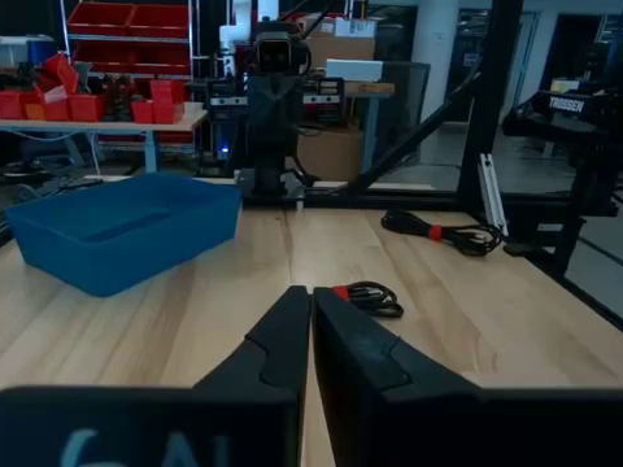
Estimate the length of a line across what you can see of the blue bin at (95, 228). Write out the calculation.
Physical size ≈ 28.2 cm
Opposite edges: (25, 259), (239, 207)
Apparent size = sqrt((239 - 25)^2 + (259 - 207)^2) = 220 px
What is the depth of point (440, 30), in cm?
438.0
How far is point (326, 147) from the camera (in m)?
2.26
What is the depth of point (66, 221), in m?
0.58
